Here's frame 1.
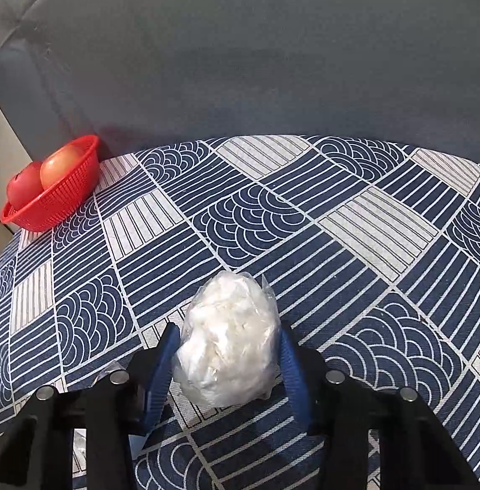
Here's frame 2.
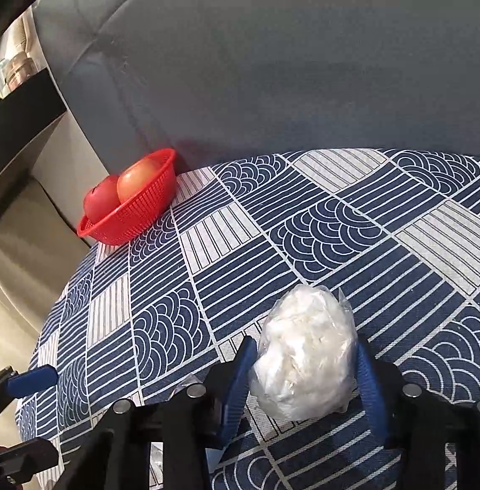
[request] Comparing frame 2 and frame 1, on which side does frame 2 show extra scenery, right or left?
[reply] left
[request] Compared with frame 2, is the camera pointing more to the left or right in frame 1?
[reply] right
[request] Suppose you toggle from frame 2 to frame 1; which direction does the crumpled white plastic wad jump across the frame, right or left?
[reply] left
